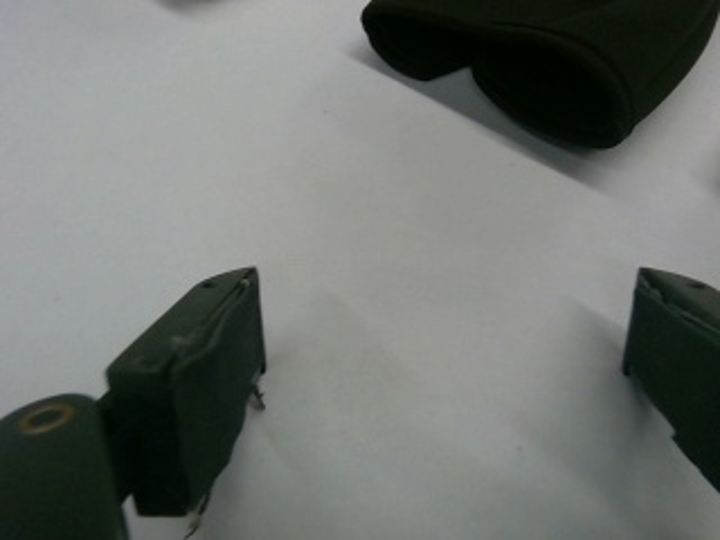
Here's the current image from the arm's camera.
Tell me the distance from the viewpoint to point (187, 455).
6.4 cm, roughly.
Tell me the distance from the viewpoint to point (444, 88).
14.3 cm, roughly.
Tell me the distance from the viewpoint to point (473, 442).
9.7 cm, roughly.
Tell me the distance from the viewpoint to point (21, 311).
11.9 cm, roughly.
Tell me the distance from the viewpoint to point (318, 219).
12.5 cm, roughly.
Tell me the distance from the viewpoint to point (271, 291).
11.7 cm, roughly.
